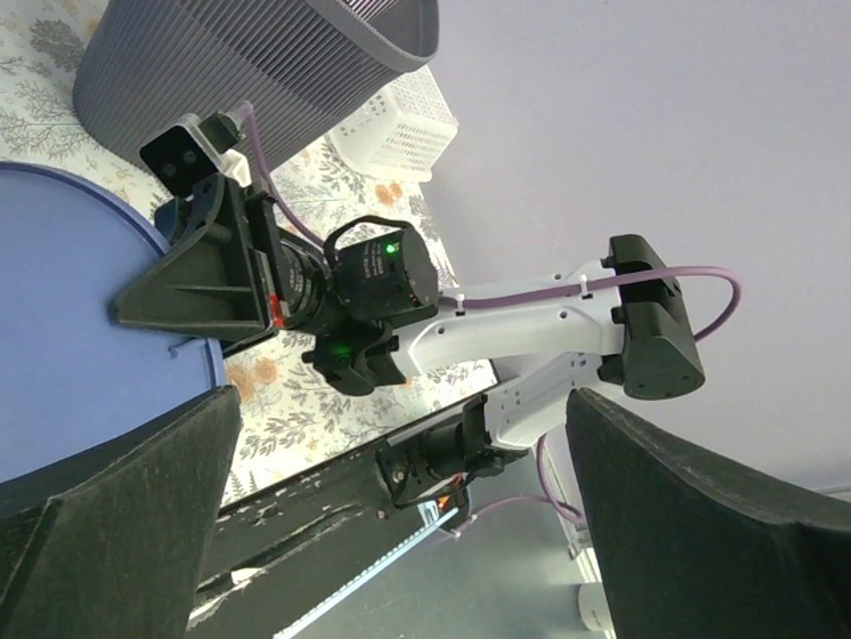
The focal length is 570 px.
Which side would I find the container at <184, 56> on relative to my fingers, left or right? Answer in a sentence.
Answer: For alignment with the container at <184, 56>, the direction of travel is left.
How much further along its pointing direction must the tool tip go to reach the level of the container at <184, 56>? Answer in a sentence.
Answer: Ignoring sideways offset, the container at <184, 56> is ahead of the fingertips along the tool axis by 396 millimetres.
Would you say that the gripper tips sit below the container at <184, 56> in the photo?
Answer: Yes.
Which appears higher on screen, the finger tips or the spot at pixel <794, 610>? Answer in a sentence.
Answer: The finger tips are higher in the picture.
